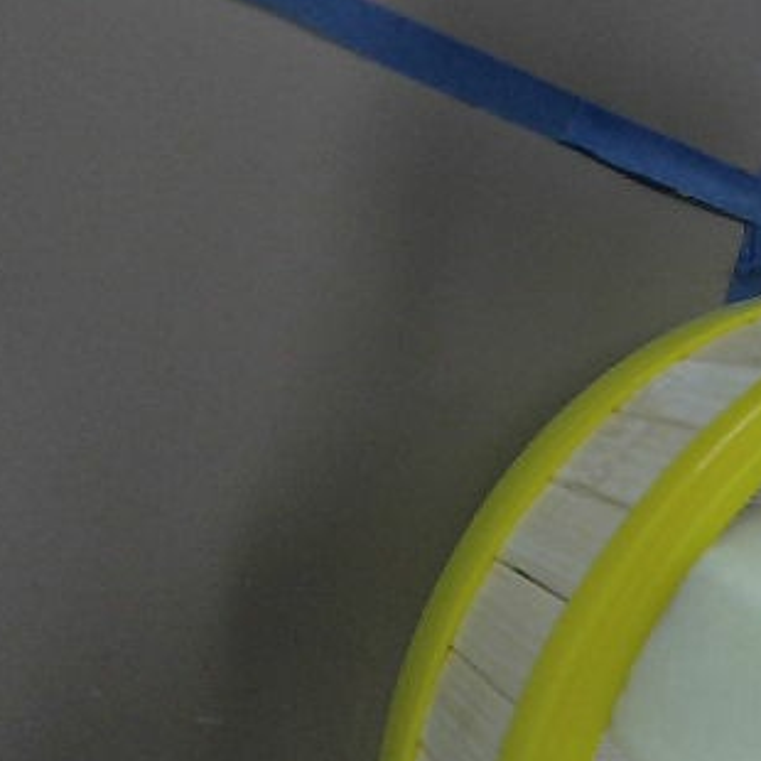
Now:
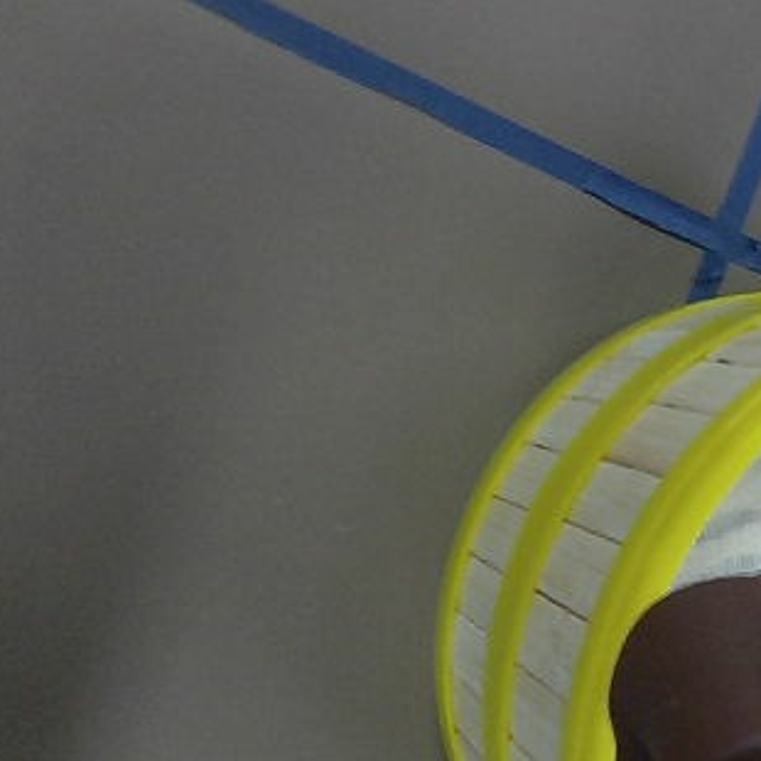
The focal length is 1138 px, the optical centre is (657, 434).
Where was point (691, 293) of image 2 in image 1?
[728, 290]
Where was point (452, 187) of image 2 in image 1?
[352, 145]
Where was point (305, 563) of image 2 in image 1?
out of view
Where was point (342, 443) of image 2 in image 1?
[193, 576]
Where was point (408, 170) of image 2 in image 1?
[275, 119]
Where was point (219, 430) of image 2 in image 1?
out of view
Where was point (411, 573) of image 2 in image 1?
out of view
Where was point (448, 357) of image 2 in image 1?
[361, 421]
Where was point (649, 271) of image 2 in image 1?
[667, 262]
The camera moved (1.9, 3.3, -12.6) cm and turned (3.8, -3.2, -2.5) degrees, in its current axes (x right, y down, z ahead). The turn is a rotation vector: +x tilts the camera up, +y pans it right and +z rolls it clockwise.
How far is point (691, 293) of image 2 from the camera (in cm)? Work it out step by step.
In image 1: (728, 290)
Lens distortion: small
With the camera's turn undone = (728, 290) rotated by (-3.8, 3.2, 2.5) degrees = (796, 370)
Parallax in x = 796 - 691 = 105 px
Pixels from centre = 796 - 657 = 139 px
Depth = (focal length * move right - pixels from centre * move ahead) / parallax = (1138 * 1.9 - 139 * (-12.6)) / 105 = (2162.2 - (-1751.4)) / 105 = 3913.6 / 105 = 37.3 cm
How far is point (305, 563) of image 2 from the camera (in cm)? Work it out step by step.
In image 1: out of view, so can't triangulate
Depth by eye: about 32.8 cm
